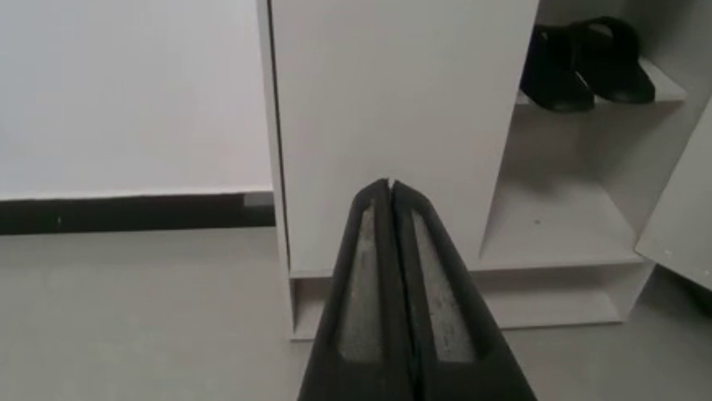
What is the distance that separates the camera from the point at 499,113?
582mm

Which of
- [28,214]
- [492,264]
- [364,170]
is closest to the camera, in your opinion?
[364,170]

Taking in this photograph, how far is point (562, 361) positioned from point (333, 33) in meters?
0.591

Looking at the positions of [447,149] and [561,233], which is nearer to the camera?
[447,149]

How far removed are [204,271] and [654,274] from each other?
2.510ft

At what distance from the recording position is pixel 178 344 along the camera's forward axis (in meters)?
0.789

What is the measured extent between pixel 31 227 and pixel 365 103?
0.710m

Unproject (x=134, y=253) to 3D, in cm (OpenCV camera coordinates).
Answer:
(-38.6, 9.2, 91.7)

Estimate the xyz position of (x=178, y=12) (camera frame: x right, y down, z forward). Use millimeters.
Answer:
(-249, -262, 751)

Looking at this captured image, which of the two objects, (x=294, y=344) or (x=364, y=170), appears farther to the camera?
(x=294, y=344)

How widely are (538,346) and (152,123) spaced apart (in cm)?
69.5

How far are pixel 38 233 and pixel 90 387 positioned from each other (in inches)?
13.72

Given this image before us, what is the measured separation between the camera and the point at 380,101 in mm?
552

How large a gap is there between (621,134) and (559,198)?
5.02 inches

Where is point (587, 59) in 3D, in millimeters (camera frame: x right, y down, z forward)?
(302, -184, 712)

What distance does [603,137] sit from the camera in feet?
2.824

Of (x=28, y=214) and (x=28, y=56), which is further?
(x=28, y=214)

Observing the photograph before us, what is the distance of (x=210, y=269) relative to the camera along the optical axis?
35.25 inches

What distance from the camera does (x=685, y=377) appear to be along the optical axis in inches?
30.76

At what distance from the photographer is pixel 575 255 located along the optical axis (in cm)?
75.8

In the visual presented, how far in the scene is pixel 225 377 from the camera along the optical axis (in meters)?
0.752

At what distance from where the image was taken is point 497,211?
2.670ft

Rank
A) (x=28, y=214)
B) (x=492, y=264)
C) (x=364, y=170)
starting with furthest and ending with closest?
(x=28, y=214) > (x=492, y=264) > (x=364, y=170)
